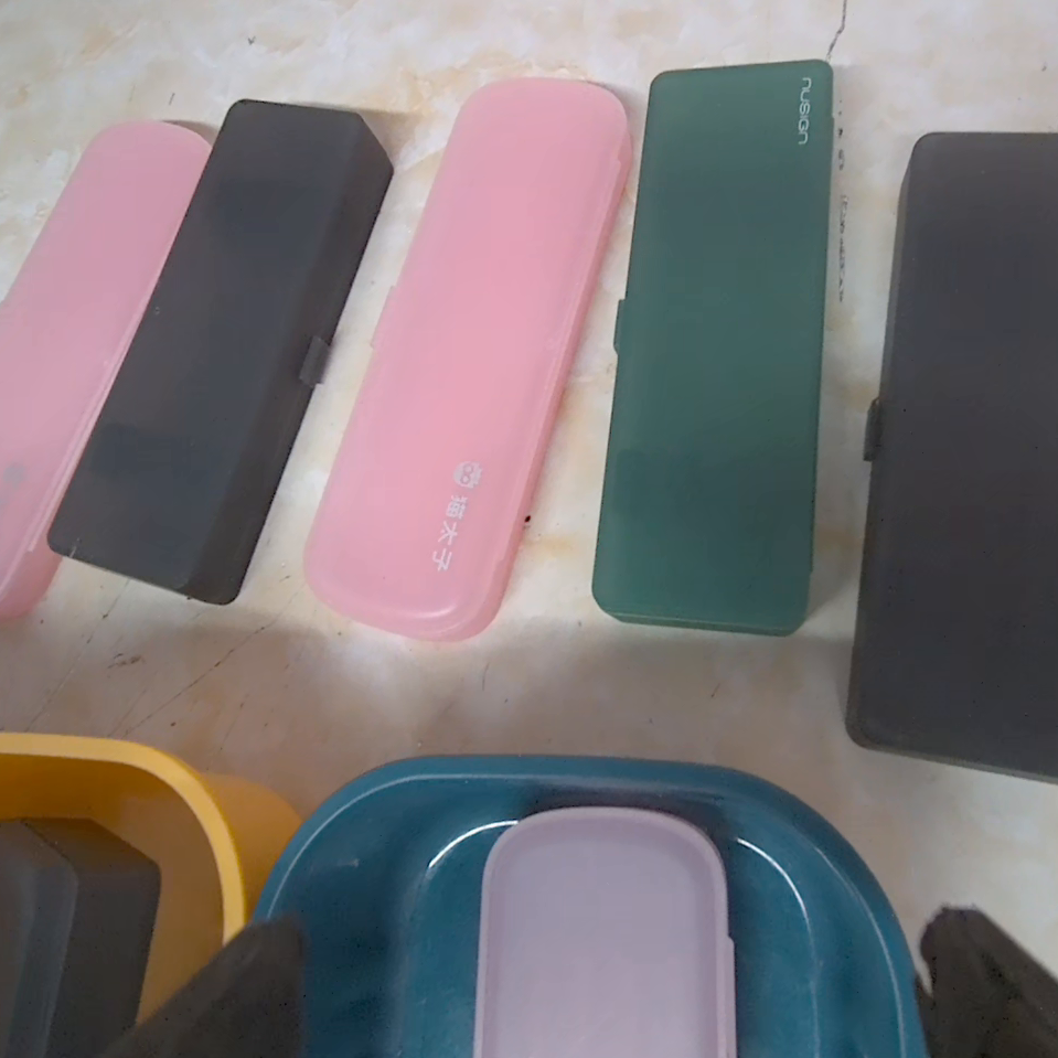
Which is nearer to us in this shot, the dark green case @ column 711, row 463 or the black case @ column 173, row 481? dark green case
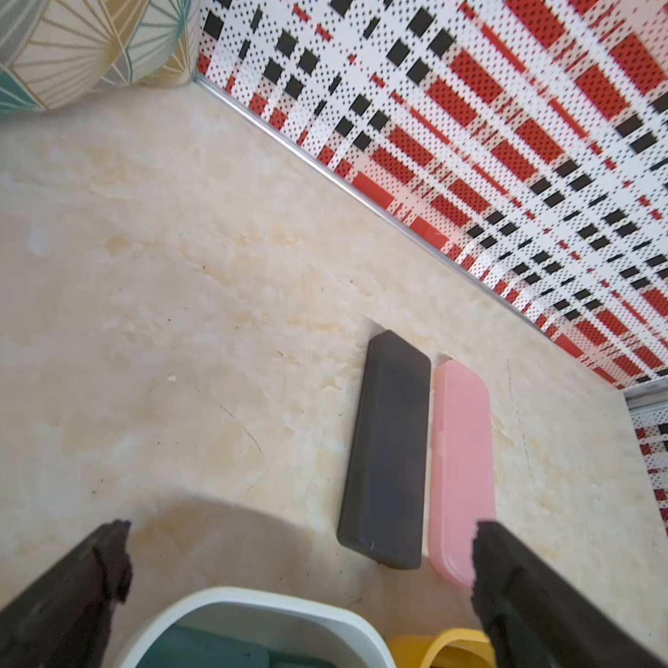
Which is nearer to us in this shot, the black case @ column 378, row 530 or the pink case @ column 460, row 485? black case
